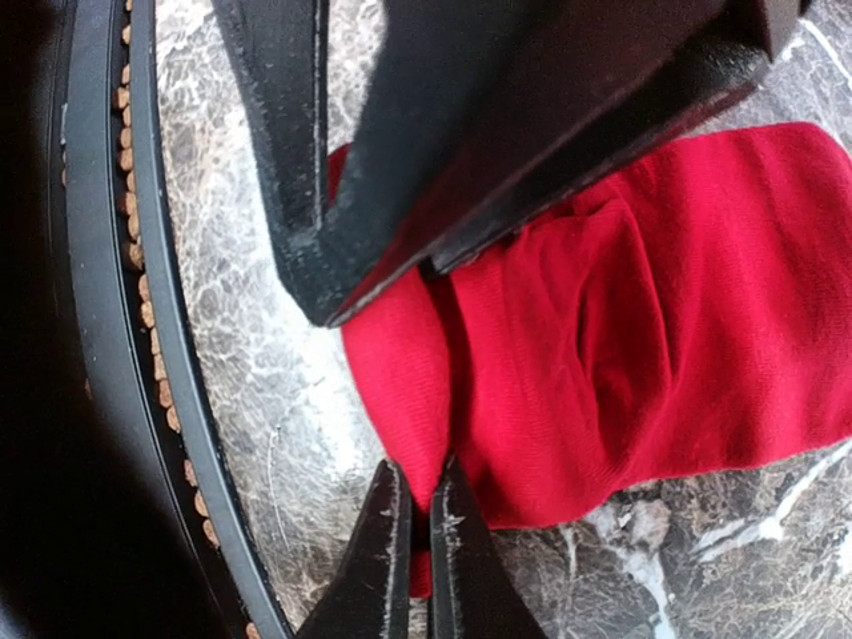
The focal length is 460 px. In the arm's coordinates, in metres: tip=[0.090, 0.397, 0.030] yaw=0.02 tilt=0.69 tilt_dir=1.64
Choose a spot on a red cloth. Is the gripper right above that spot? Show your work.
Red cloth: pixel (639, 333)
Where the gripper would land: (422, 459)
Error right in the picture ≈ 0.049 m
Error up in the picture ≈ 0.028 m
Picture right, in the arm's axes = (cos(yaw), sin(yaw)) = (cos(0.02), sin(0.02)) = (1.000, 0.020)
Picture up, in the arm's axes = (-sin(yaw), cos(yaw)) = (-0.020, 1.000)
Move = error right × picture right + error up × picture up = 0.049 × (1.000, 0.020) + 0.028 × (-0.020, 1.000) = (0.048, 0.029) m
Goal = tip + move = (0.090, 0.397) + (0.048, 0.029) = (0.138, 0.426) m
Length of the move = √(0.048² + 0.029²) = 0.056 m
Lined up (within 0.02 m)? 0.056 ≥ 0.02, so no
